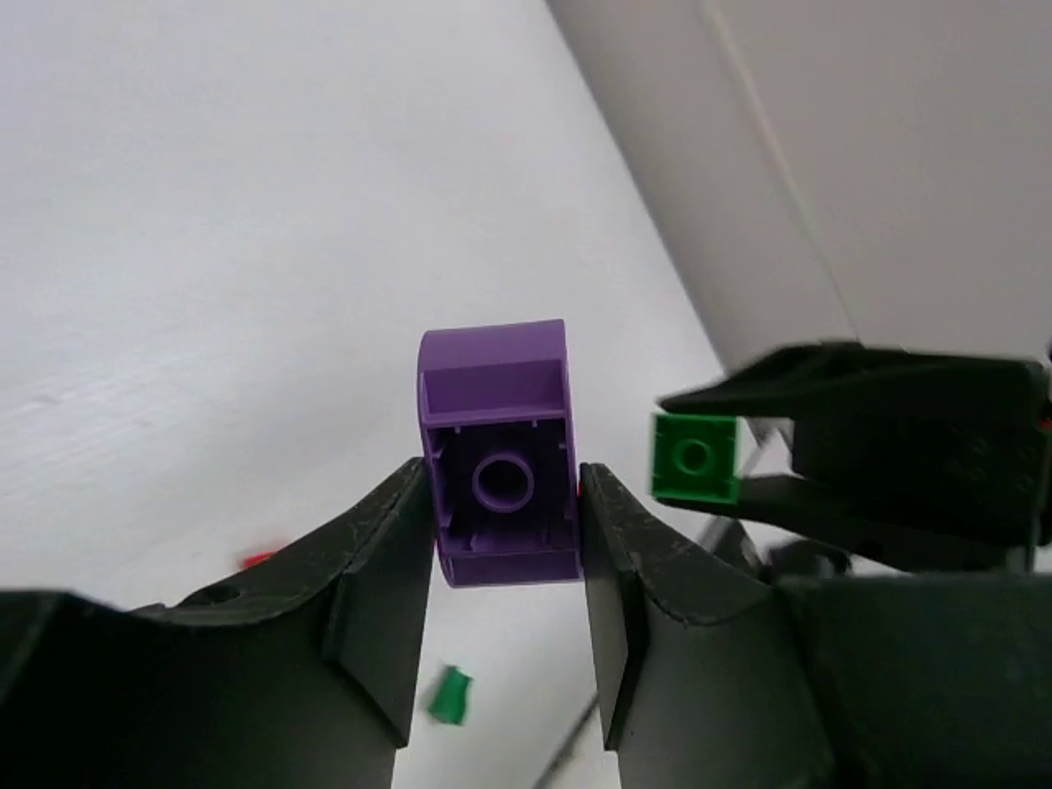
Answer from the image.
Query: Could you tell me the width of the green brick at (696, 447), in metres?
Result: 0.031 m.
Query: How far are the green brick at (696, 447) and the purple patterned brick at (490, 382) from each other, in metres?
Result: 0.130 m.
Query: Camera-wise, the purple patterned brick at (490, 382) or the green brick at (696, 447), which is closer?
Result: The purple patterned brick.
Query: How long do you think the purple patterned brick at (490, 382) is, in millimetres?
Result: 59 mm.
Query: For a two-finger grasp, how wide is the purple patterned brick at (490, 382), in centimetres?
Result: 3.2 cm.
